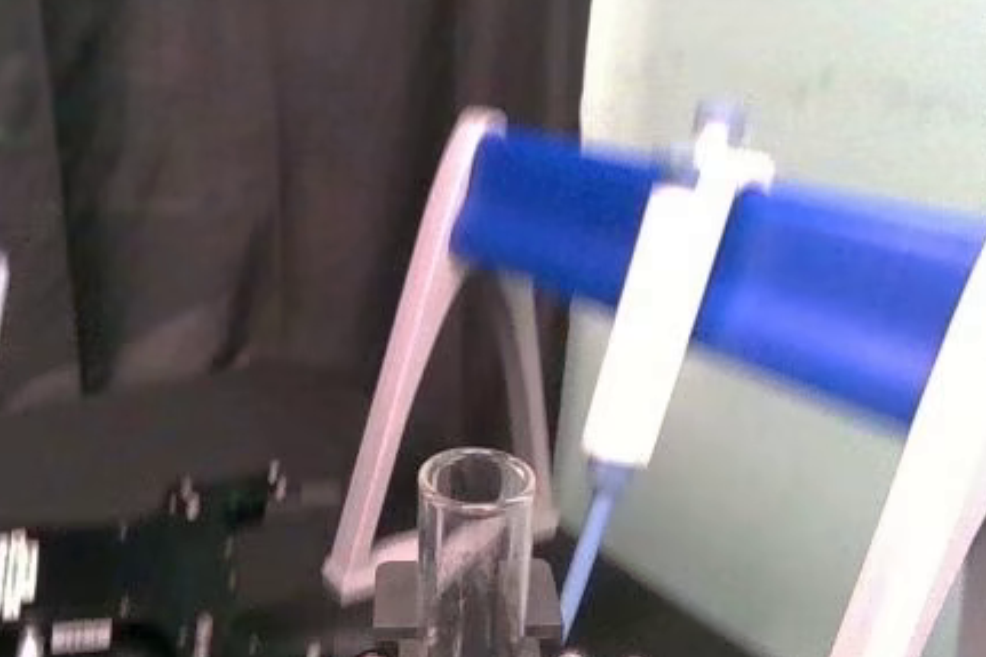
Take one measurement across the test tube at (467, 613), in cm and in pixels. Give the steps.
Actual size ≈ 1.7 cm
Edge pixels: (419, 613), (525, 613)
Size in pixels = 525 - 419 = 106 px
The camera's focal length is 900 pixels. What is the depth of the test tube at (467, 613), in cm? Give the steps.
Depth = focal length × actual size / size in pixels = 900 × 1.7 / 106 = 14.4 cm
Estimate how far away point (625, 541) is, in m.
0.983
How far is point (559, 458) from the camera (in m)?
1.013
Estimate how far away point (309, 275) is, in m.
0.853
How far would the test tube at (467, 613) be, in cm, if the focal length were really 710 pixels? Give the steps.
Depth = focal length × actual size / size in pixels = 710 × 1.7 / 106 = 11.4 cm
